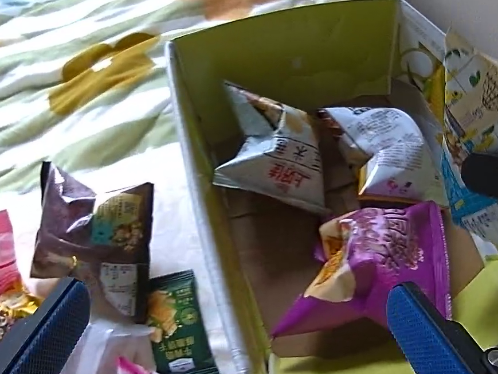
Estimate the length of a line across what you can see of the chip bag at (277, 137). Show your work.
Physical size: about 7.5 cm
Edges: (262, 194), (287, 105)
Size in the image = sqrt((287 - 262)^2 + (194 - 105)^2) = 92 px
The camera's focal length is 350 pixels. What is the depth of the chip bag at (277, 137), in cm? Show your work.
Distance from the camera = focal length * physical size / size in the image = 350 * 7.5 / 92 = 28.5 cm
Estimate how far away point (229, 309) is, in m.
0.169
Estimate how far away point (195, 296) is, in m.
0.289
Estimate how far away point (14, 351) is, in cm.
6.6
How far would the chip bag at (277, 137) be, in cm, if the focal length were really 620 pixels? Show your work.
Distance from the camera = focal length * physical size / size in the image = 620 * 7.5 / 92 = 50.5 cm
